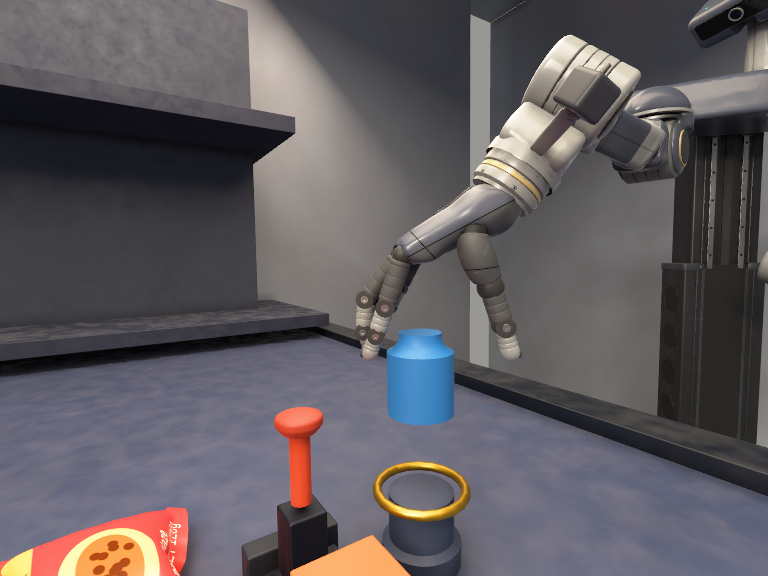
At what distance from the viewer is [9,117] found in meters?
1.086

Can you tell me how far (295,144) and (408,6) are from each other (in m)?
1.047

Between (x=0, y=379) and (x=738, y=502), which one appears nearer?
(x=738, y=502)

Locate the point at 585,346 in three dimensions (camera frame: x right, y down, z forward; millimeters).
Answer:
(1110, 322, 2232)

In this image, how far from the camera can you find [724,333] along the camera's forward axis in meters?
0.904

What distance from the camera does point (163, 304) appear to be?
1.348 m

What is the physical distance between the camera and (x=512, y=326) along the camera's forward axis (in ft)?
1.073

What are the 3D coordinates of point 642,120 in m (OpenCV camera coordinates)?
(0.412, -0.267, 0.646)

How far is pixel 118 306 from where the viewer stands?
127.9cm

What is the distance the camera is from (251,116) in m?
1.181

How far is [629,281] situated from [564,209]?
0.535 meters

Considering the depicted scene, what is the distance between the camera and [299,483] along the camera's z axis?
0.984ft

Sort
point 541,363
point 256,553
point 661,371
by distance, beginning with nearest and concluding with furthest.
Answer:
point 256,553 → point 661,371 → point 541,363

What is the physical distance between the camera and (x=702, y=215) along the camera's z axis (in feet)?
2.959

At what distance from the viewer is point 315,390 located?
0.804m

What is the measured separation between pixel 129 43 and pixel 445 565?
159.5cm

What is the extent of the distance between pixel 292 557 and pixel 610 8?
2651 mm

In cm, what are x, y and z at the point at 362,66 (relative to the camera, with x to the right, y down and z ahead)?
(-10.8, -111.5, 204.0)

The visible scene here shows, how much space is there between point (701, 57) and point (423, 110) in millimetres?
1254

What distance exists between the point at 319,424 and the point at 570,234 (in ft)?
7.524

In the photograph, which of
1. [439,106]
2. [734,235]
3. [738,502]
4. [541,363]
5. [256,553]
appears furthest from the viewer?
[541,363]

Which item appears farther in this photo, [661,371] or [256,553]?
[661,371]

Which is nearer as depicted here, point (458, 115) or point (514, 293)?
point (458, 115)
